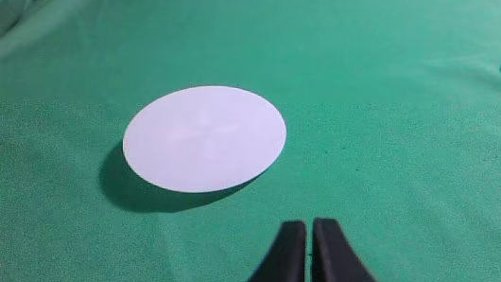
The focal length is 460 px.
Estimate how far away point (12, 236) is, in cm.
30.4
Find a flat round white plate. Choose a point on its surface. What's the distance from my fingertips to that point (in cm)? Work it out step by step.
Where the fingertips would meet: at (311, 255), depth ~ 12.0 cm
Flat round white plate: at (205, 137), depth ~ 34.8 cm
Ahead = object depth - fingertip depth = 34.8 - 12.0 = 22.8 cm
Right of the fingertips ~ -7.5 cm
Down from the fingertips ~ -2.8 cm
Distance = sqrt(ahead**2 + right**2 + down**2) = sqrt(22.8**2 + (-7.5)**2 + (-2.8)**2) = 24.2 cm
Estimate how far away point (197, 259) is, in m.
0.273
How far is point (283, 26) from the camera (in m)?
0.488
